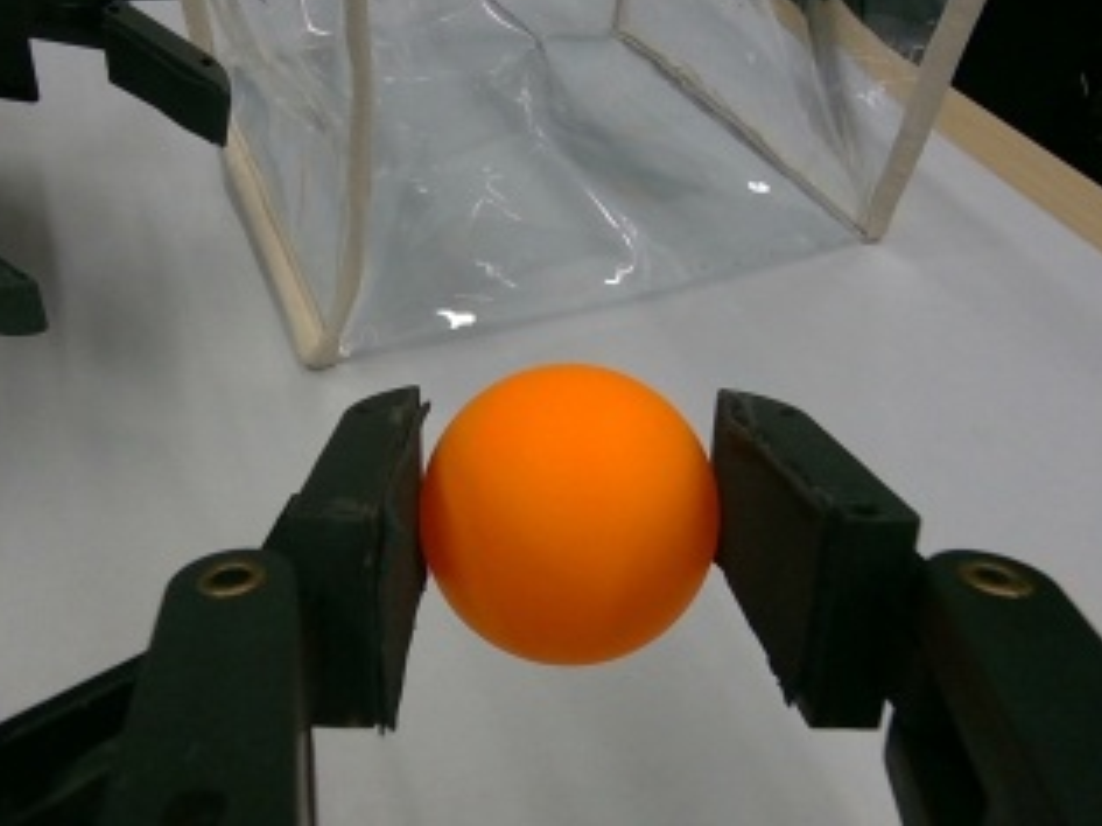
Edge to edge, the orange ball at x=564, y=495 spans 3.5 centimeters.
